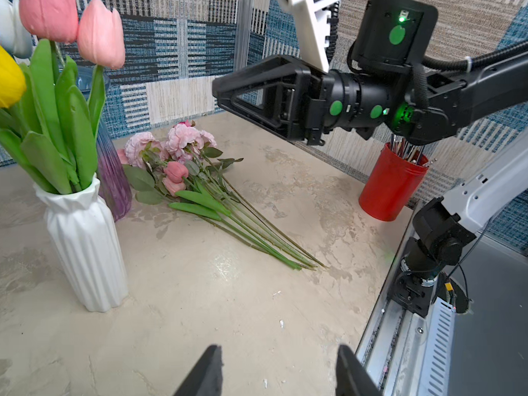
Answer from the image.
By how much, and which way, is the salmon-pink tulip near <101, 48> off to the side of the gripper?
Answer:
Maybe 14.3 cm to the left.
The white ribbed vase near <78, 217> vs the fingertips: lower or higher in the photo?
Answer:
In the photo, the white ribbed vase near <78, 217> appears higher than the fingertips.
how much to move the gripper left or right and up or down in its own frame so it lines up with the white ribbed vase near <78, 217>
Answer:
Shift 20.2 cm to the left and 3.1 cm down.
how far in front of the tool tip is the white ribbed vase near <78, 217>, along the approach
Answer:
Around 16.4 cm to go.
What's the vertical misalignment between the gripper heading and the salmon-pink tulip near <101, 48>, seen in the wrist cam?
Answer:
10.6 cm up relative to the gripper axis.
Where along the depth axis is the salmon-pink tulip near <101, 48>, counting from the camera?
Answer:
20.4 cm or so.
